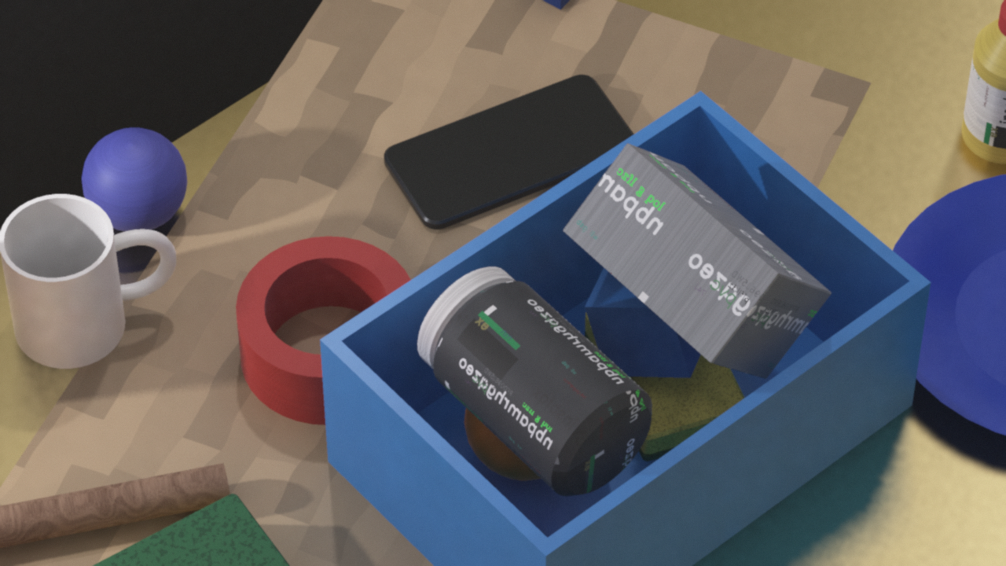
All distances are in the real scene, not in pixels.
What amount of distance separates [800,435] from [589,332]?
167 millimetres

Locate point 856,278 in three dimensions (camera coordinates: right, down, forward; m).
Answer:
(0.213, -0.003, 2.078)

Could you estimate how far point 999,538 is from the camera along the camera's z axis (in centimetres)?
206.0

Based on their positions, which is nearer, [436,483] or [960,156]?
[436,483]

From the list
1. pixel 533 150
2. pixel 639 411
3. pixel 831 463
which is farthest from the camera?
pixel 533 150

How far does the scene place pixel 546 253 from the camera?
6.896 ft

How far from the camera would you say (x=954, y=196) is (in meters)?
2.204

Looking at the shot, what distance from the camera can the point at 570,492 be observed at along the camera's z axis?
1.960 metres

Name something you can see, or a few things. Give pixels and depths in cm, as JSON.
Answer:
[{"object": "phone", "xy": [505, 151], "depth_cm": 224.3}]

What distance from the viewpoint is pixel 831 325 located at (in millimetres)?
2131

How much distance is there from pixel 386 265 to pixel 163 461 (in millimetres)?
183

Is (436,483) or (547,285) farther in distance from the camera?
(547,285)

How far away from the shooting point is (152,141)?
2174 millimetres

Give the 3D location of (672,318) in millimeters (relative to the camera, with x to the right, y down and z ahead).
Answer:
(98, 21, 1991)

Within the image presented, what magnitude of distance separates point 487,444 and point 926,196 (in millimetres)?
373

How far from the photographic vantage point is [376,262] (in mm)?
2132

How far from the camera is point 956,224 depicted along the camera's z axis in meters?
2.197

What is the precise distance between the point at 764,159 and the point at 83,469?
45.3 centimetres
